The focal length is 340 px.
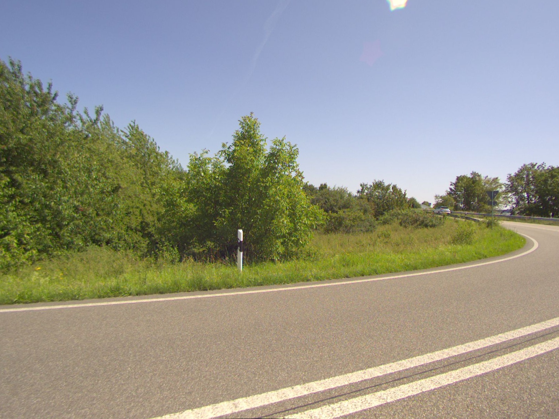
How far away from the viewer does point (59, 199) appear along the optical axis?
36.4 feet

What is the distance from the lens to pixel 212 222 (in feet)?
41.4

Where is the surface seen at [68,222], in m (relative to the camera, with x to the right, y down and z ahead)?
(-7.51, 0.45, 11.85)

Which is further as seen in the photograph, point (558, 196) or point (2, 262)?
point (558, 196)

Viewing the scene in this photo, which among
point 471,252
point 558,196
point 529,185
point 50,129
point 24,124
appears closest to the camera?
point 471,252

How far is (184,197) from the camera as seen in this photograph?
12.5 m

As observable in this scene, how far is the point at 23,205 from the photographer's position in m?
13.4

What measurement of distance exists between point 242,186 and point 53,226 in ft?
22.7

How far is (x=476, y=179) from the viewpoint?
70.4 m

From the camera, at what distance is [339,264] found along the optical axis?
30.7ft

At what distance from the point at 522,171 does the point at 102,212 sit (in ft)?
196

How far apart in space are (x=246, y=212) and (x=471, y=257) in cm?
801

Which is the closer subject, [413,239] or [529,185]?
[413,239]

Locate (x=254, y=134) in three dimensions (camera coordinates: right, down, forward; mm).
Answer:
(-853, -2422, 11576)

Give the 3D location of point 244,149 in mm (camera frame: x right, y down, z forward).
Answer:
(-1132, -1846, 10975)

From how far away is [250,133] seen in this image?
38.2 ft

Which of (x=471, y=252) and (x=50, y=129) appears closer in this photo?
(x=471, y=252)

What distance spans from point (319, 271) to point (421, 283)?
2.24 meters

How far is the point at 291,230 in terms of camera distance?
1210 centimetres

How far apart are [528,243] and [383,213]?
31.7 metres

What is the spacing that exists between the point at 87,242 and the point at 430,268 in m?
11.6

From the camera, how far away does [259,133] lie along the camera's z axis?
11.6m

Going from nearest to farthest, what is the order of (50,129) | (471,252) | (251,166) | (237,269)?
(237,269) < (251,166) < (471,252) < (50,129)
